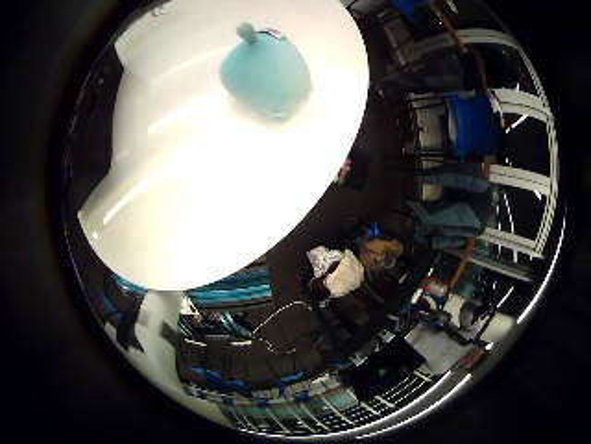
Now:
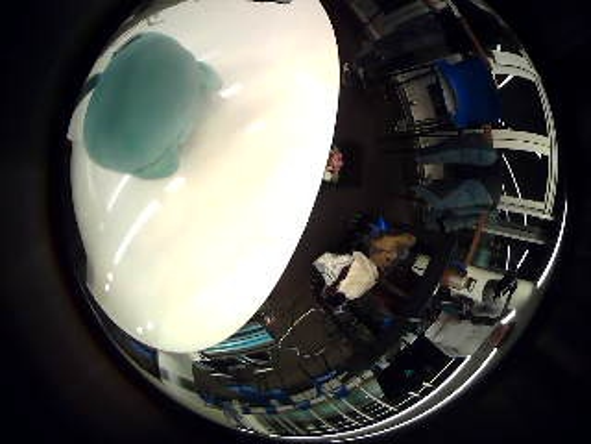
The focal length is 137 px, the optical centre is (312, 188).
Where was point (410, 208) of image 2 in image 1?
[404, 225]
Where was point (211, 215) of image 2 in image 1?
[287, 153]
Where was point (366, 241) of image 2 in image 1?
[358, 242]
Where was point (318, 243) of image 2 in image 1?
[315, 235]
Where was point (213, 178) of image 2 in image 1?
[295, 134]
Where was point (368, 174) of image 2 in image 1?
[370, 185]
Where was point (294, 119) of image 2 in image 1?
[339, 118]
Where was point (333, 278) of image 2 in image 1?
[322, 270]
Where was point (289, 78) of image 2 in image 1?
[340, 95]
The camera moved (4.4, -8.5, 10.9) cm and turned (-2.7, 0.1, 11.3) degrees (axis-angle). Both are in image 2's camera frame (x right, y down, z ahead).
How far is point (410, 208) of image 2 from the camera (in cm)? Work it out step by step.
Match in image 1: (404, 225)
Lens distortion: too large to triangulate
Depth ≈ 175.7 cm
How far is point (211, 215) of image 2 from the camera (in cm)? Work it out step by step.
Match in image 1: (287, 153)
Lens distortion: too large to triangulate
Depth ≈ 11.2 cm
